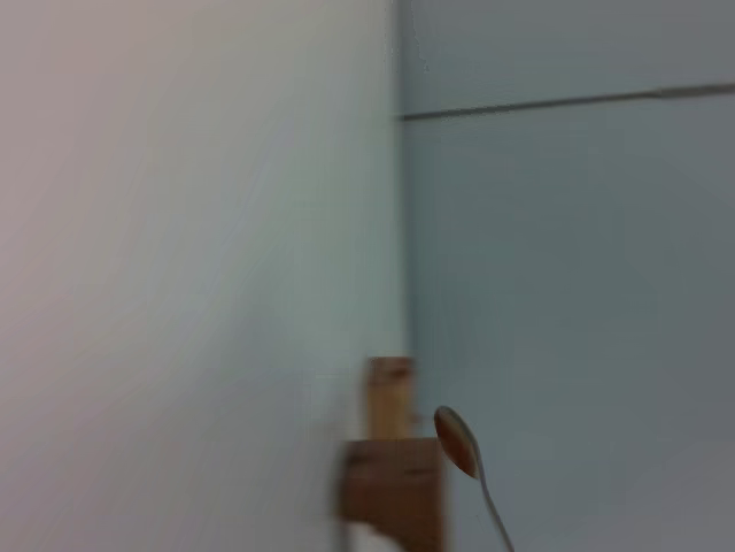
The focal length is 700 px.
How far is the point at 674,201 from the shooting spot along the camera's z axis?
46.0 cm

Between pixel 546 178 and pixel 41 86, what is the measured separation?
44.2 centimetres

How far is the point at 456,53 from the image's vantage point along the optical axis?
0.47m

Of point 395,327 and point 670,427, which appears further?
point 670,427

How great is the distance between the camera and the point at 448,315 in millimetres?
513

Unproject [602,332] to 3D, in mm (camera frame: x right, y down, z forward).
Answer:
(169, 38, 489)

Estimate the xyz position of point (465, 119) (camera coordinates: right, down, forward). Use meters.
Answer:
(0.072, -0.109, 0.479)

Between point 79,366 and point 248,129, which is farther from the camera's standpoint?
point 248,129

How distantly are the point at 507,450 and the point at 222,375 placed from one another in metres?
0.45

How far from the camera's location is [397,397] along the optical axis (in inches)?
10.49

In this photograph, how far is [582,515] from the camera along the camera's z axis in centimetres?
53.4

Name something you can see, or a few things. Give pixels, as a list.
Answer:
- stem (465, 461)

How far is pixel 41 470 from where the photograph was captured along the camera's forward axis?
0.202 ft

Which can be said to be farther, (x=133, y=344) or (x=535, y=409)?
(x=535, y=409)

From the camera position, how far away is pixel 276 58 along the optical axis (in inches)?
6.00

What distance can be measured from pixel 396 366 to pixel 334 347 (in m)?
0.08

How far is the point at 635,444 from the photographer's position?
50.4 cm

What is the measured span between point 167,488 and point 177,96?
51 millimetres
